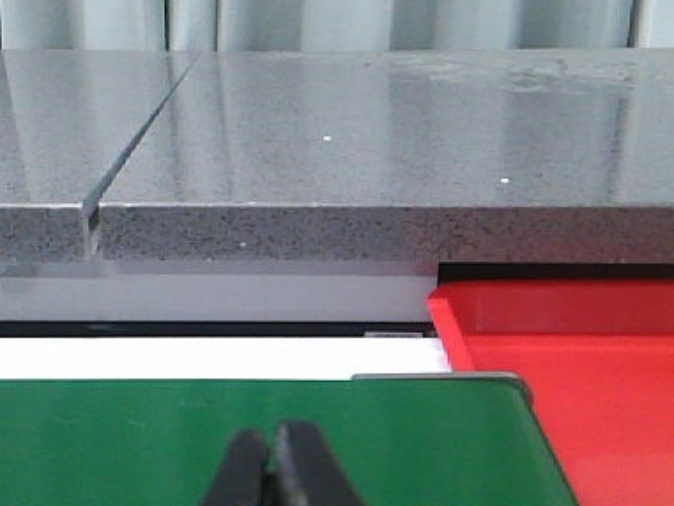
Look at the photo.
depth of pixel 374,16
A rough figure will do.
Answer: From the lens, pixel 374,16 is about 110 centimeters away.
For the log: distance between pixel 519,62 and pixel 641,338? A rough figure will do.
Answer: Taking depth into account, pixel 519,62 and pixel 641,338 are 51 centimeters apart.
Pixel 650,20 is it farther from camera than pixel 641,338?
Answer: Yep
